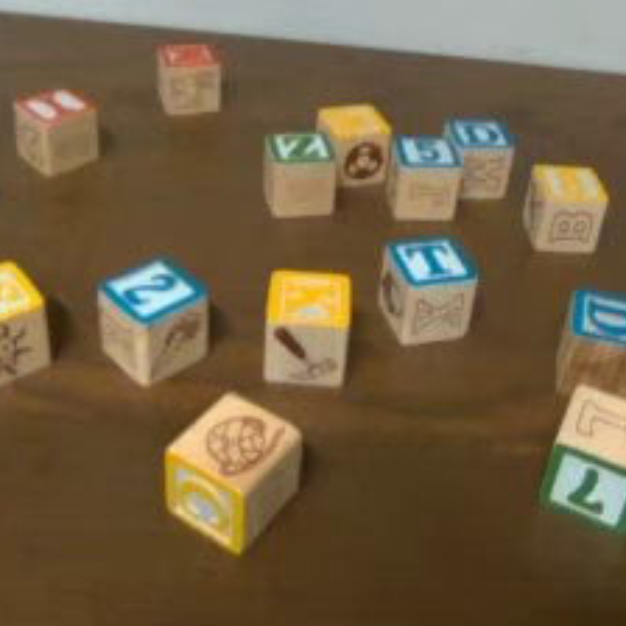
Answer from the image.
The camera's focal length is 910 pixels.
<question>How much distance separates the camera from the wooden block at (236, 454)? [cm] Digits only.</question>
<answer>27</answer>
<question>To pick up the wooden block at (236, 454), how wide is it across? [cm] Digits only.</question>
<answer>4</answer>
